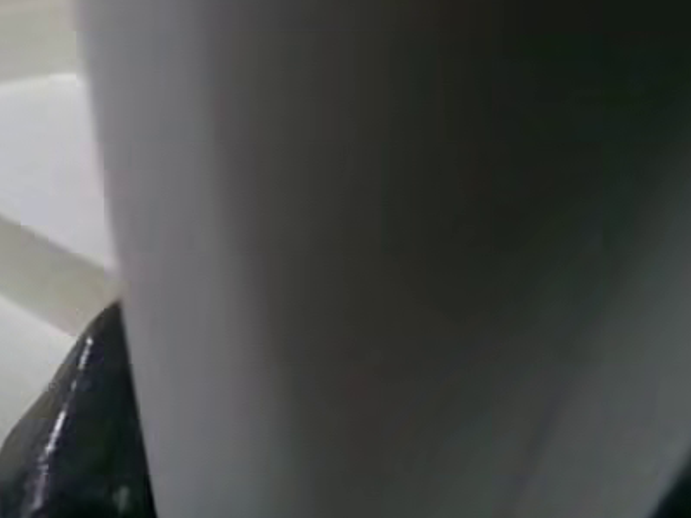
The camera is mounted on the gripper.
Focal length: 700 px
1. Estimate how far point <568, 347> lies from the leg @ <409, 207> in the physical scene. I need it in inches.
0.7 in
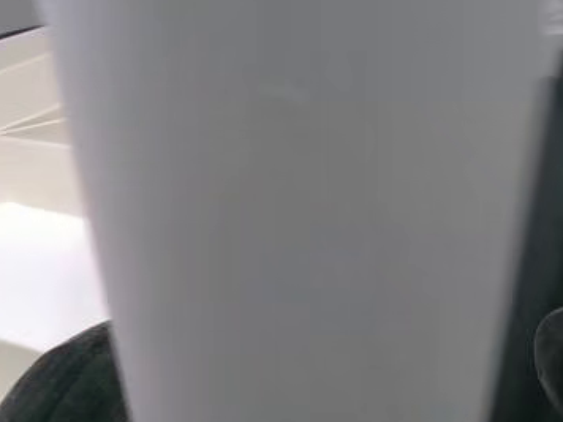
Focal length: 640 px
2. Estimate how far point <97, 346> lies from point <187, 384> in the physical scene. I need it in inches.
0.6 in
